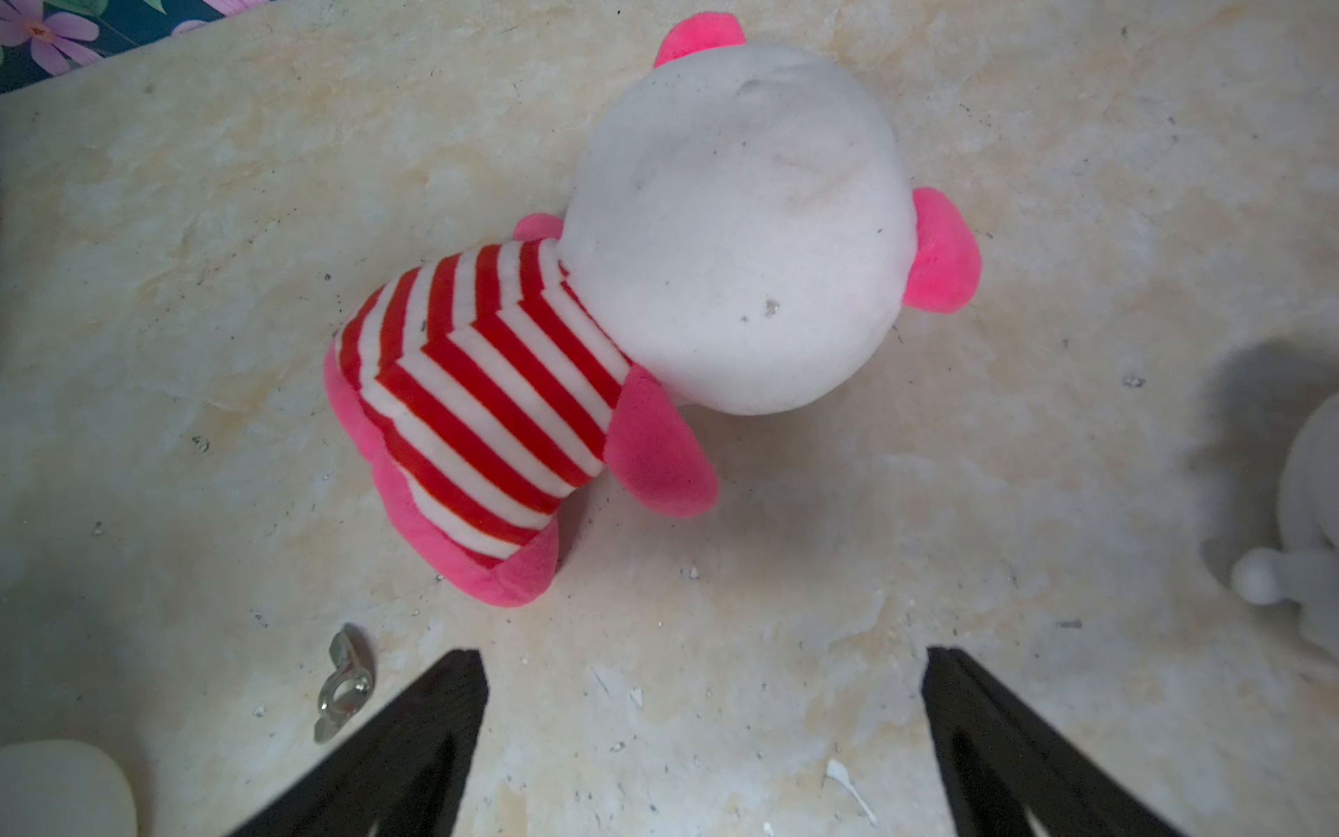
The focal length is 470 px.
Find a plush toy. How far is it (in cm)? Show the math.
Pixel: (741, 251)
Opposite edges: (387, 510), (884, 114)
Size in the image = √((884 − 387)² + (510 − 114)²) = 635 px
Actual size ≈ 17.0 cm
Depth = focal length × actual size ÷ size in the image = 470 × 17.0 ÷ 635 = 12.6 cm
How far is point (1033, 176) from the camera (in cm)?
19.8
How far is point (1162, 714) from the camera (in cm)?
14.6
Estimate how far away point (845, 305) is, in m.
0.123
